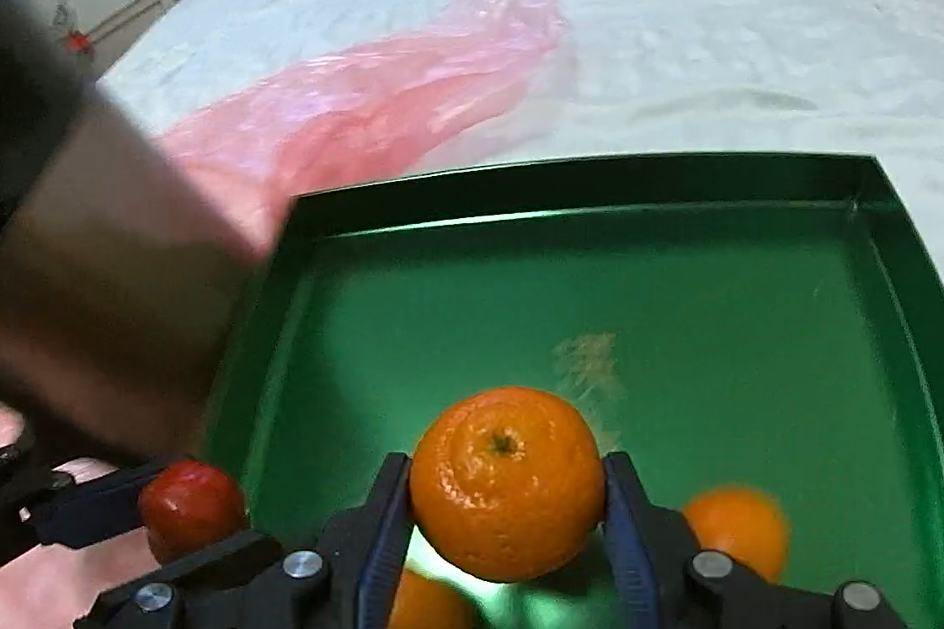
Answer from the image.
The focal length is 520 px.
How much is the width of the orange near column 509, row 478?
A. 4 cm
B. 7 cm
A
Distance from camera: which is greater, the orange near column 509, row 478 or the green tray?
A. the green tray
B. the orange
A
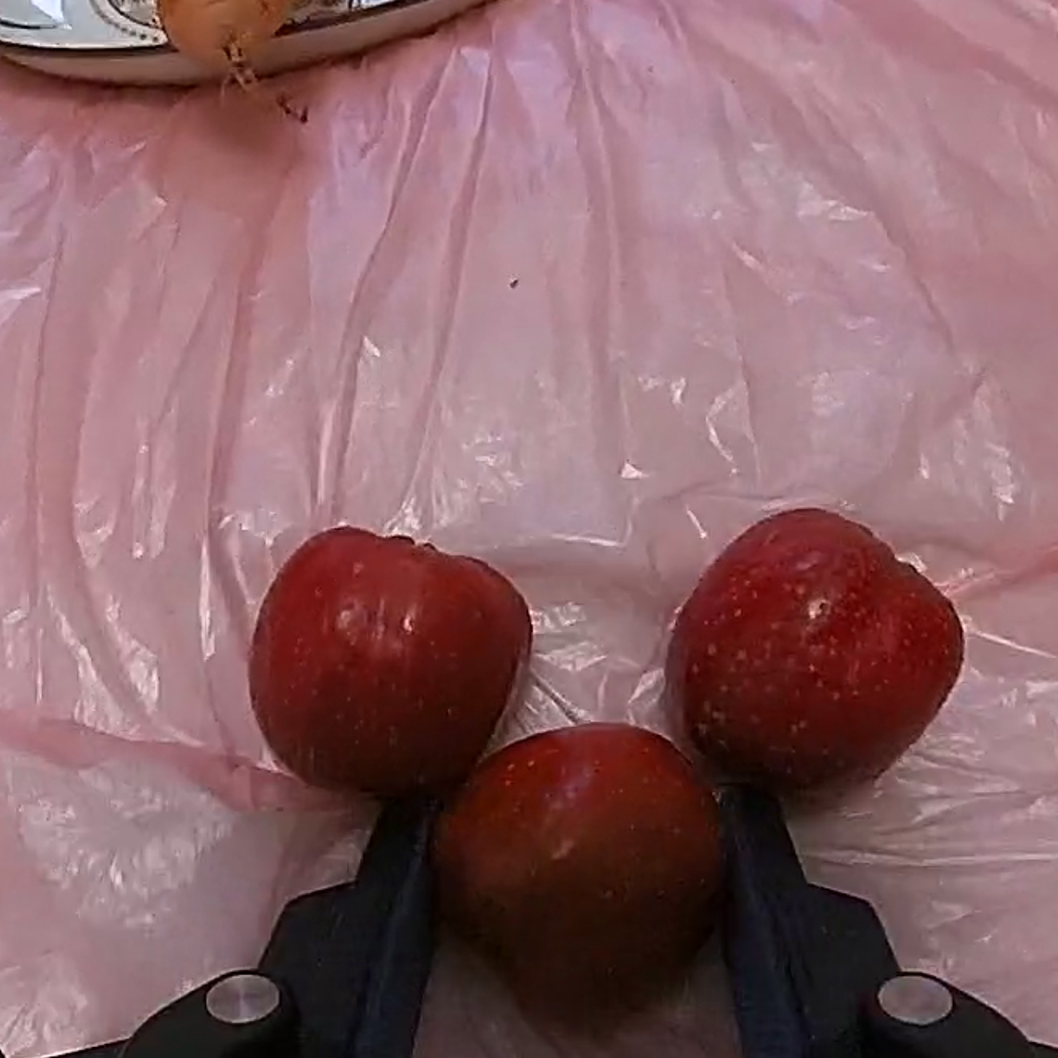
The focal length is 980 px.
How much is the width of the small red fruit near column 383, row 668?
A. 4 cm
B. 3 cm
B
